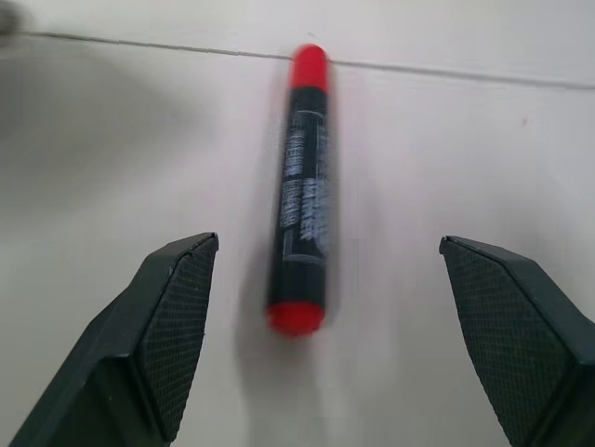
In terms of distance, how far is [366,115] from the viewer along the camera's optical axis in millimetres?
170

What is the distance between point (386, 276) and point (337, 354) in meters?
0.032

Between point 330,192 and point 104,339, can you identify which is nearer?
point 104,339

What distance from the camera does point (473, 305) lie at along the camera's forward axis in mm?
84

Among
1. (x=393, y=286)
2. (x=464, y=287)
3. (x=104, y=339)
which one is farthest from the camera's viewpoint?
(x=393, y=286)

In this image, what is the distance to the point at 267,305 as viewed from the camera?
11.4cm

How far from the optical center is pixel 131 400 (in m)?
0.059

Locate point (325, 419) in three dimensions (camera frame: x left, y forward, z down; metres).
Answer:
(-0.009, 0.103, 0.055)

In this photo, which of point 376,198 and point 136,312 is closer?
point 136,312

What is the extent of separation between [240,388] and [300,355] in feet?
0.067

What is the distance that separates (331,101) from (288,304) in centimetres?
10.7

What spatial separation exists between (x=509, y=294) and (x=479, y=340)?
1.6cm

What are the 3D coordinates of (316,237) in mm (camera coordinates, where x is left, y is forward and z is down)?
(-8, 122, 5)

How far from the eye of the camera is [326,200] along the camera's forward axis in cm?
13.4

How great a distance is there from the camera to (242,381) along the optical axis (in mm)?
107

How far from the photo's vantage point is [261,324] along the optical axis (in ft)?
0.385

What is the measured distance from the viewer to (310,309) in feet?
0.361

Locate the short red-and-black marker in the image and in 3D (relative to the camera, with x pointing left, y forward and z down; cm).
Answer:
(303, 190), at (-0.4, 13.1, -1.2)
